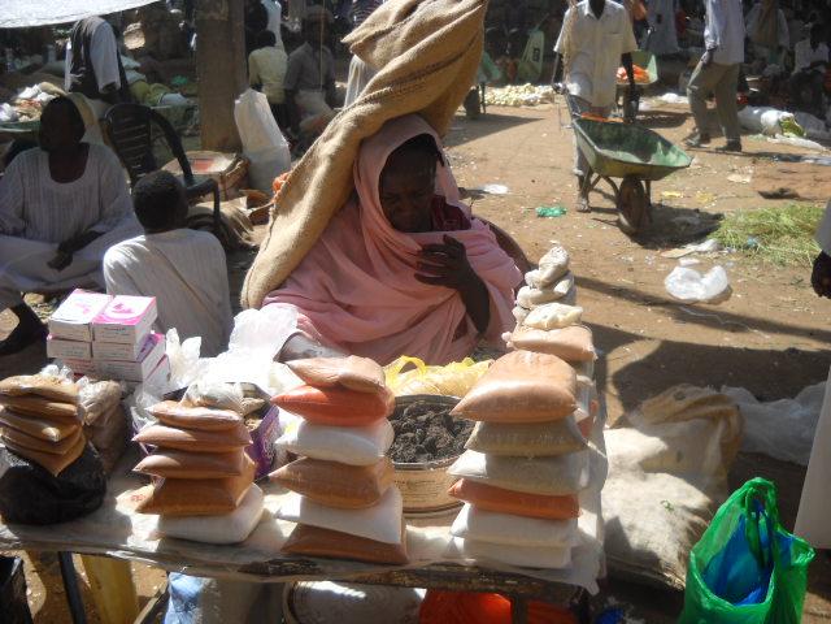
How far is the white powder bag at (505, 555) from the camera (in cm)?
165.8
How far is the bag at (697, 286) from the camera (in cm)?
529.0
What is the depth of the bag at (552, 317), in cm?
191.0
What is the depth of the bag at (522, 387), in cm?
155.7
